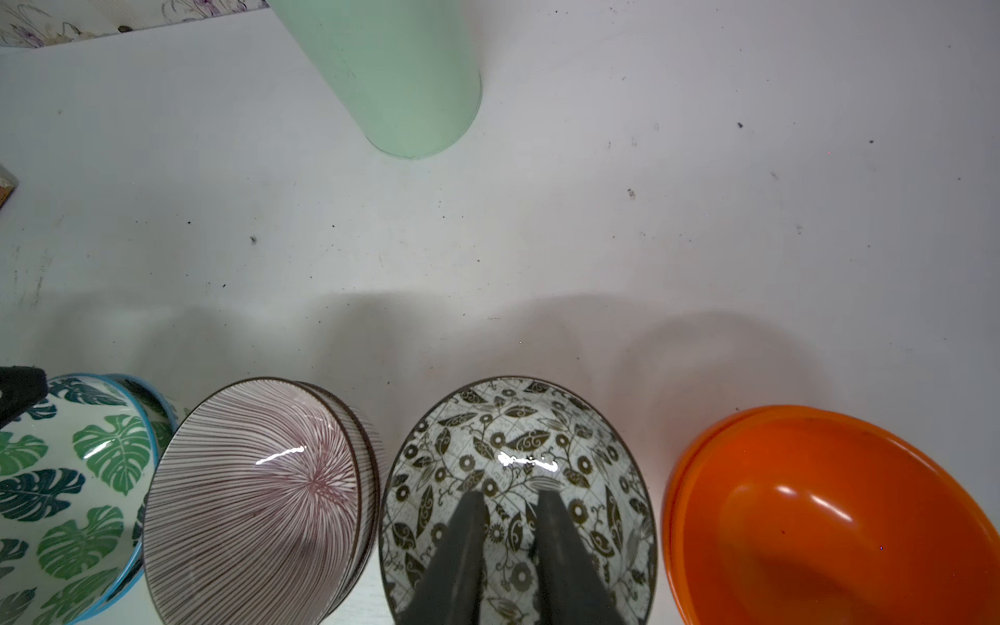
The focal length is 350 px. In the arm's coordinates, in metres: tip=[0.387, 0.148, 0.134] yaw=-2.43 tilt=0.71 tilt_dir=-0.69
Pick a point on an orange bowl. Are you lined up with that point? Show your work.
Orange bowl: pixel (821, 526)
Going straight down, the gripper lands at: (504, 510)
Gap right in the picture ≈ 0.139 m
Gap up in the picture ≈ -0.026 m
Picture right, in the arm's axes = (cos(yaw), sin(yaw)) = (cos(-2.43), sin(-2.43)) = (-0.757, -0.653)
Picture up, in the arm's axes = (-sin(yaw), cos(yaw)) = (0.653, -0.757)
Move = gap right * picture right + gap up * picture up = 0.139 * (-0.757, -0.653) + (-0.026) * (0.653, -0.757) = (-0.122, -0.071) m
Target = tip + move = (0.387, 0.148) + (-0.122, -0.071) = (0.265, 0.077) m
Length of the move = sqrt((-0.122)^2 + (-0.071)^2) = 0.141 m
Lined up (within 0.02 m)? 0.141 >= 0.02, so no
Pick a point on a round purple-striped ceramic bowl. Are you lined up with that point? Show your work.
Round purple-striped ceramic bowl: pixel (254, 509)
Going straight down, the gripper lands at: (504, 510)
Gap right in the picture ≈ -0.155 m
Gap up in the picture ≈ -0.028 m
Picture right, in the arm's axes = (cos(yaw), sin(yaw)) = (cos(-2.43), sin(-2.43)) = (-0.757, -0.653)
Picture up, in the arm's axes = (-sin(yaw), cos(yaw)) = (0.653, -0.757)
Move = gap right * picture right + gap up * picture up = -0.155 * (-0.757, -0.653) + (-0.028) * (0.653, -0.757) = (0.099, 0.122) m
Target = tip + move = (0.387, 0.148) + (0.099, 0.122) = (0.486, 0.270) m
Length of the move = sqrt(0.099^2 + 0.122^2) = 0.157 m
Lined up (within 0.02 m)? 0.157 >= 0.02, so no
